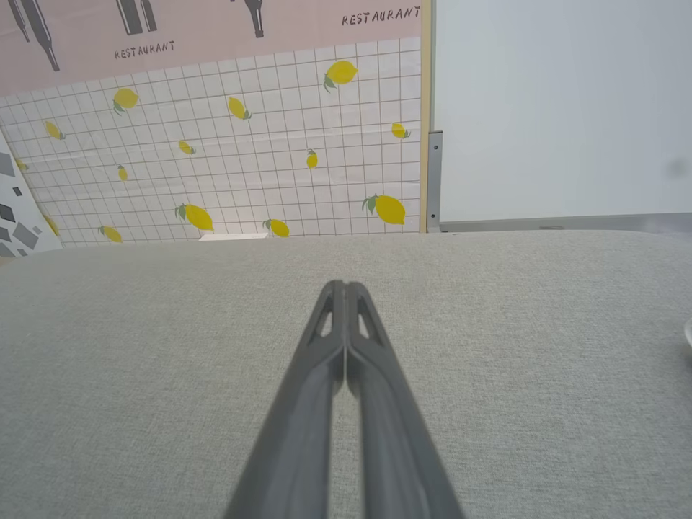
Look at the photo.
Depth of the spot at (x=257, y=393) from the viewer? 272 millimetres
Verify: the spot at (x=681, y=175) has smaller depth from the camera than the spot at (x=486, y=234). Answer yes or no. no
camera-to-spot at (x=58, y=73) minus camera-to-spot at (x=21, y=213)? -255 millimetres
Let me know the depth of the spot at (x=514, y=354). 282 millimetres
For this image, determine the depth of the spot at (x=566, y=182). 1056 millimetres
